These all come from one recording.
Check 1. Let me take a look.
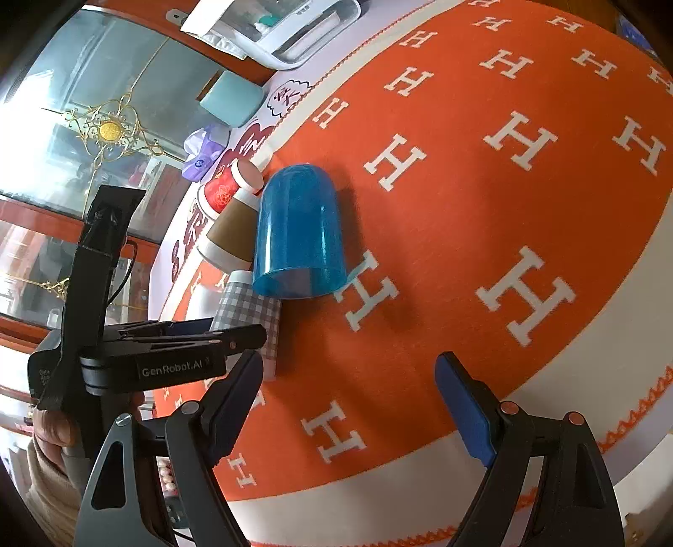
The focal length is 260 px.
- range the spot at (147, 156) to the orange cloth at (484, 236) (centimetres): 89.2
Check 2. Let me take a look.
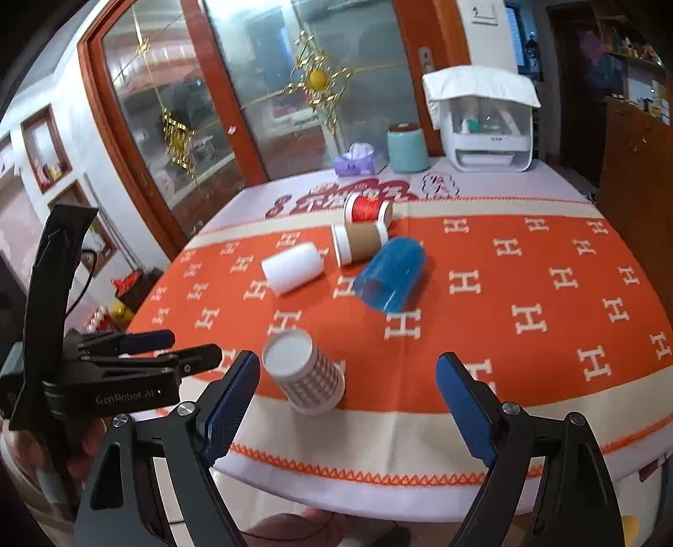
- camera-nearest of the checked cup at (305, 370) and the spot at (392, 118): checked cup at (305, 370)
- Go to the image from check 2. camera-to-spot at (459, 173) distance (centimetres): 66.3
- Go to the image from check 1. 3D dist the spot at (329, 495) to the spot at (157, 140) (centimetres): 91.8
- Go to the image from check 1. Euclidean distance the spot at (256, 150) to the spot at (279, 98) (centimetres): 15.5
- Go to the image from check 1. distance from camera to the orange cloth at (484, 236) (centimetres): 15.5
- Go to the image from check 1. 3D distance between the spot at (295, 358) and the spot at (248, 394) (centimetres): 13.6
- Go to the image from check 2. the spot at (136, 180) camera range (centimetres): 98.8
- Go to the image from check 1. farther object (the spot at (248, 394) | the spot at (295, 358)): spot at (295, 358)
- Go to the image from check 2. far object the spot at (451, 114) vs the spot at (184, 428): spot at (451, 114)
